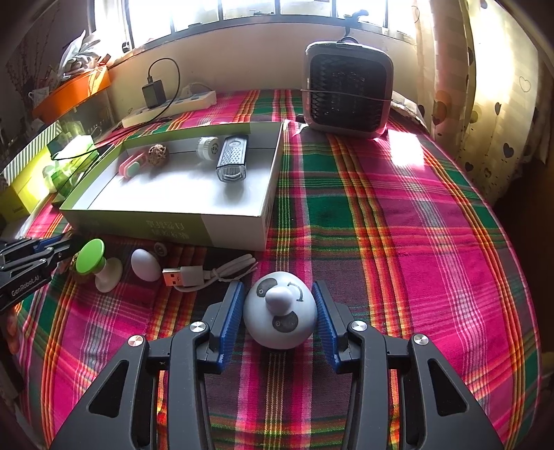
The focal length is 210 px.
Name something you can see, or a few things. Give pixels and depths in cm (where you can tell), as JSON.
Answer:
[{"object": "dark heater", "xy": [348, 90], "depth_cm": 20.3}, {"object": "plaid cloth", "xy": [398, 225], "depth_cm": 15.8}, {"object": "charger", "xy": [154, 94], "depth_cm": 36.2}, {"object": "USB cable", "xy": [208, 273]}, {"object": "white egg", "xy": [145, 265], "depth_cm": 12.1}]

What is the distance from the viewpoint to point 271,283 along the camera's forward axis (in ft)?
0.366

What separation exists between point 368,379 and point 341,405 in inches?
2.25

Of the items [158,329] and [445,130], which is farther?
[445,130]

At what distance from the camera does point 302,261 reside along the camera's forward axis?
14.2cm

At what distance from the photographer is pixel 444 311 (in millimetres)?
107

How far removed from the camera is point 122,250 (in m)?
0.152

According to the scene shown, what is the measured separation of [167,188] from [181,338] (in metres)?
0.177

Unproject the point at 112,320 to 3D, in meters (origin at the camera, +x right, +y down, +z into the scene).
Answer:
(-0.120, 0.065, 0.113)

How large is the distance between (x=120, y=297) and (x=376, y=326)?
0.179 metres

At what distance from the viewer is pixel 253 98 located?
410 mm

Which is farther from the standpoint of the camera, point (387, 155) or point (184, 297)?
point (387, 155)

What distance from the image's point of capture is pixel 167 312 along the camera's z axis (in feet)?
0.394

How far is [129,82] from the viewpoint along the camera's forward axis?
0.394 metres

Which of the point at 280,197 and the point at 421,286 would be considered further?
the point at 280,197

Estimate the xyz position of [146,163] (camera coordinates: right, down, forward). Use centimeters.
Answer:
(-17.4, -9.3, 23.9)

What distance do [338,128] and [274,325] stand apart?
0.248 meters

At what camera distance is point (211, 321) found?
0.270 feet
